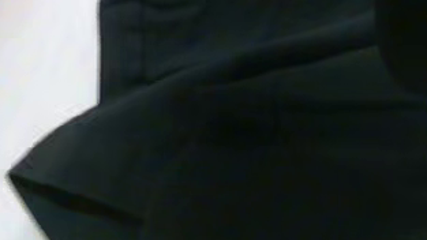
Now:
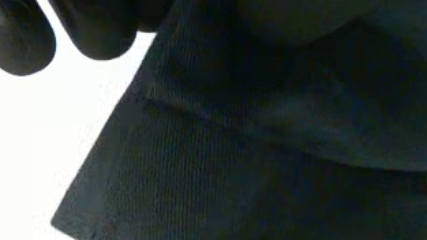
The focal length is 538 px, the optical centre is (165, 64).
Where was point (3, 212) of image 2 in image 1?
out of view
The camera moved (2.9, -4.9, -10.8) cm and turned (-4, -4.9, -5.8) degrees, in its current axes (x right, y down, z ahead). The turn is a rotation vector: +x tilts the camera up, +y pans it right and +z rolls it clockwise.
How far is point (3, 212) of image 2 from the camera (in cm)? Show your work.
In image 1: out of view, so can't triangulate
Estimated depth ≈ 47.1 cm
